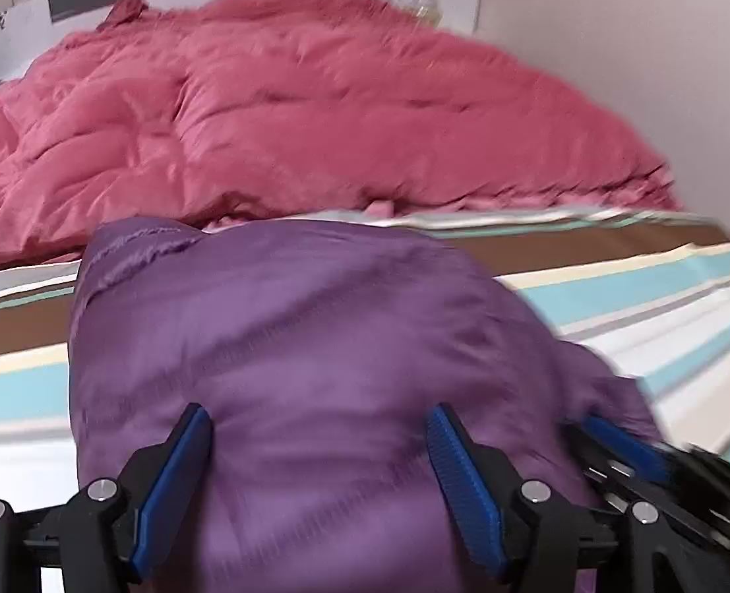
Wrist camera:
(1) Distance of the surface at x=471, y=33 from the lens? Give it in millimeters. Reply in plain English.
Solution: 2073 millimetres, roughly.
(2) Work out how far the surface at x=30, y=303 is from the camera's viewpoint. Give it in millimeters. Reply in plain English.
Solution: Roughly 252 millimetres.
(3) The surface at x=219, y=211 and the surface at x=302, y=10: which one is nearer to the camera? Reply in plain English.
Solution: the surface at x=219, y=211
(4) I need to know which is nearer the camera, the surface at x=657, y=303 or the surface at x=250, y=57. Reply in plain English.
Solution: The closer one is the surface at x=657, y=303.
